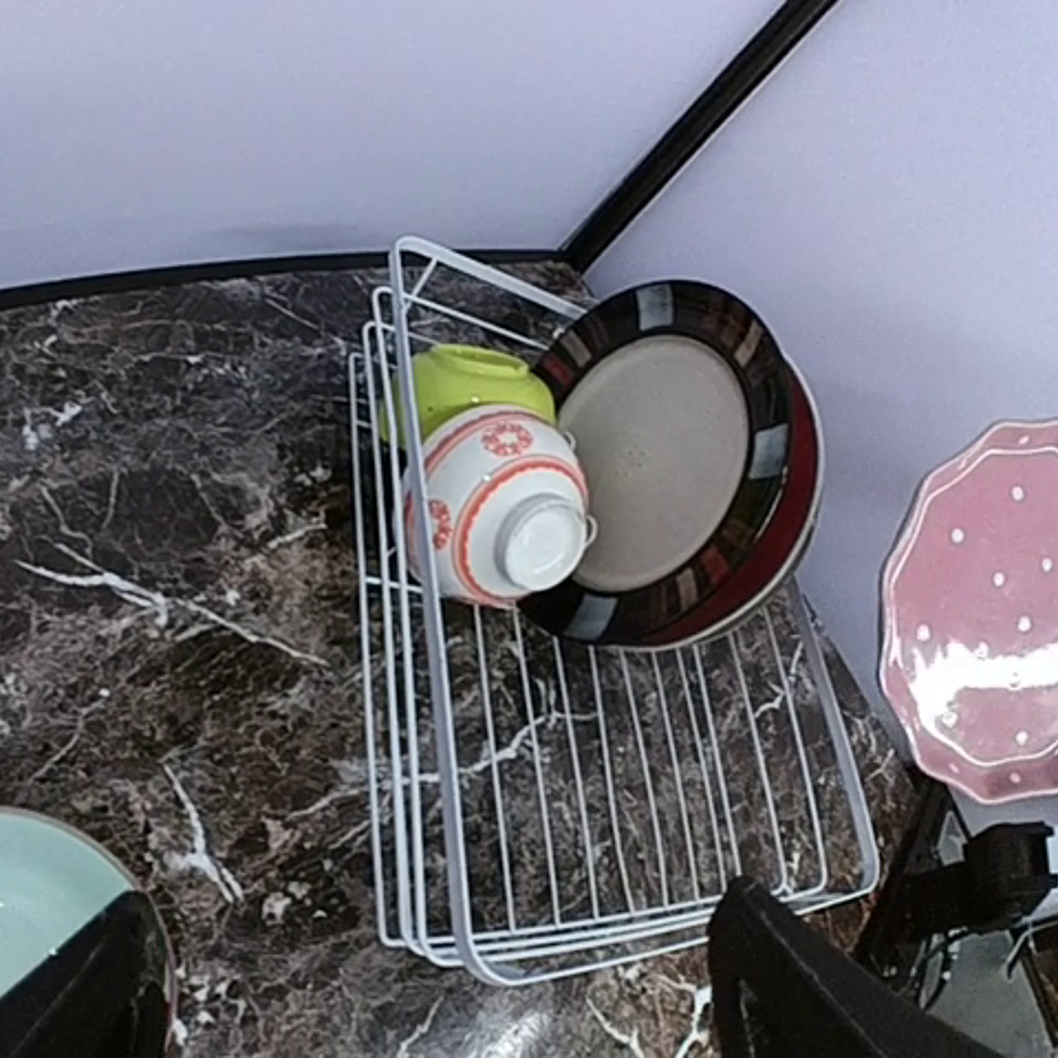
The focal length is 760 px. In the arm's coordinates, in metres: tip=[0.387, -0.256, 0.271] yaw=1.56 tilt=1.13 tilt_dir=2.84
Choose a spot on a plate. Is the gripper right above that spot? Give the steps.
Plate: pixel (1010, 649)
Spot straight below the gripper: (131, 966)
Gap right in the image ≈ 0.339 m
Gap up in the image ≈ 0.117 m
Image right, in the arm's axes = (cos(yaw), sin(yaw)) = (cos(1.56), sin(1.56)) = (0.011, 1.000)
Image up, in the arm's axes = (-sin(yaw), cos(yaw)) = (-1.000, 0.011)
Move = gap right * image right + gap up * image up = 0.339 * (0.011, 1.000) + 0.117 * (-1.000, 0.011) = (-0.113, 0.340) m
New position = tip + move = (0.387, -0.256) + (-0.113, 0.340) = (0.274, 0.084) m
Length of the move = sqrt((-0.113)^2 + 0.340^2) = 0.358 m
Lined up (within 0.02 m)? 0.358 >= 0.02, so no
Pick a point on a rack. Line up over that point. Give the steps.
Rack: pixel (576, 794)
Spot straight below the gripper: (131, 966)
Gap right in the image ≈ 0.250 m
Gap up in the image ≈ 0.119 m
Image right, in the arm's axes = (cos(yaw), sin(yaw)) = (cos(1.56), sin(1.56)) = (0.011, 1.000)
Image up, in the arm's axes = (-sin(yaw), cos(yaw)) = (-1.000, 0.011)
Move = gap right * image right + gap up * image up = 0.250 * (0.011, 1.000) + 0.119 * (-1.000, 0.011) = (-0.116, 0.251) m
New position = tip + move = (0.387, -0.256) + (-0.116, 0.251) = (0.271, -0.005) m
Length of the move = sqrt((-0.116)^2 + 0.251^2) = 0.277 m
Lined up before moving (within 0.02 m)? 0.277 >= 0.02, so no
